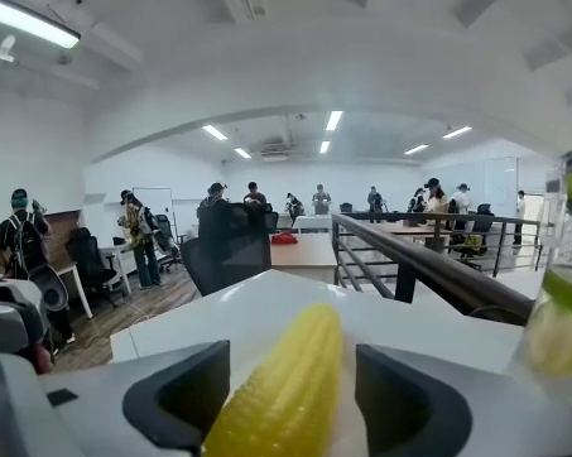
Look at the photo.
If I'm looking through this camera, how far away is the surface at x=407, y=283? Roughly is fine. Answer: Depth: 52 centimetres.
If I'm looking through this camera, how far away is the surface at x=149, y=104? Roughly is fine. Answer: Depth: 193 centimetres.
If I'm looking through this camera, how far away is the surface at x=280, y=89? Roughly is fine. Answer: Depth: 178 centimetres.
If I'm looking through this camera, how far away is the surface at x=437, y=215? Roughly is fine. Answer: Depth: 188 centimetres.
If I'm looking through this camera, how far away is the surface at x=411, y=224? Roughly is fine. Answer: Depth: 249 centimetres.
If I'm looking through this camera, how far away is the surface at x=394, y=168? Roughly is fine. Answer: Depth: 538 centimetres.
